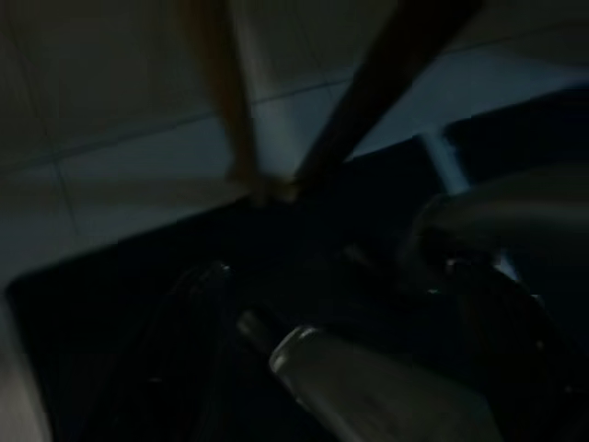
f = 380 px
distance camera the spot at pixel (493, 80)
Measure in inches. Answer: The camera is 36.1 inches from the spot at pixel (493, 80).
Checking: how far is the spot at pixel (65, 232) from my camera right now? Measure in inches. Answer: Estimated at 25.9 inches.
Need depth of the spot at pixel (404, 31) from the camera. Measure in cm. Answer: About 32.2 centimetres.
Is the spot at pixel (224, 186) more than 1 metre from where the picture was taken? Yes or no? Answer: no
